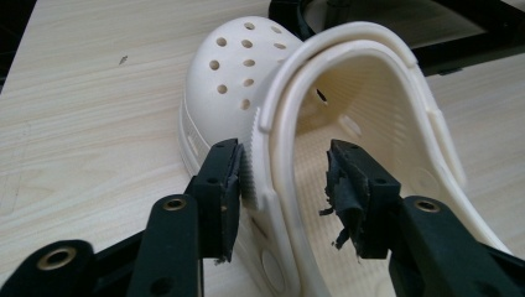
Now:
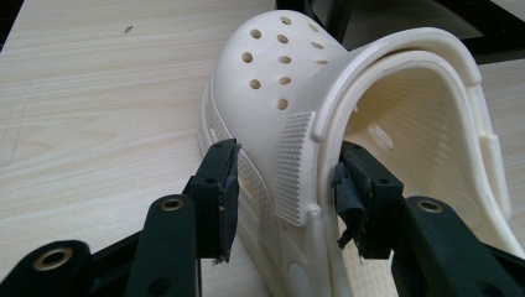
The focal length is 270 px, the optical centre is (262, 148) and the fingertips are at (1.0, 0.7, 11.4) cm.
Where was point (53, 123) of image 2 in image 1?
[54, 164]
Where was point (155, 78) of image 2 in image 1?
[152, 108]
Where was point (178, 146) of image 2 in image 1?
[180, 179]
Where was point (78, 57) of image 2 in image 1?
[76, 93]
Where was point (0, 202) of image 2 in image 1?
[4, 254]
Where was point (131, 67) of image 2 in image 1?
[128, 98]
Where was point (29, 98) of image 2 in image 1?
[29, 140]
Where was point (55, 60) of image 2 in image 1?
[53, 98]
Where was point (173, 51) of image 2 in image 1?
[169, 78]
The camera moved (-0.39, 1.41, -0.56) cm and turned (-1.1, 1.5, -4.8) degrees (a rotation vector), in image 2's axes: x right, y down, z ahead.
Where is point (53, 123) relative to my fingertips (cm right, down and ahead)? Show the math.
Same point in image 1: (54, 164)
Lens distortion: small
With the camera's turn undone = (54, 164) rotated by (1.1, -1.5, 4.8) degrees = (42, 141)
Parallax in y = 141 - 123 = 18 px
Pixels from centre = 141 - 148 = -7 px
Depth = (focal length * move down - pixels from centre * move ahead) / parallax = (270 * 1.41 - (-7) * (-0.56)) / 18 = (380.7 - 3.92) / 18 = 376.78 / 18 = 20.9 cm
Right of the camera ~ -16.4 cm
Down from the camera ~ -2.0 cm
From the fingertips = (right, down, depth) - fingertips = (-16.4, -2.0, 20.9) - (1.0, 0.7, 11.4) = (-17.4, -2.7, 9.5) cm
Between the fingers? no
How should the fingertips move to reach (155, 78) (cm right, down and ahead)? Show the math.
Same point in image 1: (152, 108)
Lens distortion: small
With the camera's turn undone = (152, 108) rotated by (1.1, -1.5, 4.8) degrees = (147, 93)
Parallax in y = 93 - 78 = 15 px
Pixels from centre = 93 - 148 = -55 px
Depth = (focal length * move down - pixels from centre * move ahead) / parallax = (270 * 1.41 - (-55) * (-0.56)) / 15 = (380.7 - 30.8) / 15 = 349.9 / 15 = 23.3 cm
Right of the camera = (x - centre x) * depth / focal length = (155 - 262) * 23.3 / 270 = -9.2 cm
Down from the camera = (y - centre y) * depth / focal length = (78 - 148) * 23.3 / 270 = -6.0 cm
From the fingertips = (right, down, depth) - fingertips = (-9.2, -6.0, 23.3) - (1.0, 0.7, 11.4) = (-10.2, -6.7, 11.9) cm
Between the fingers? no
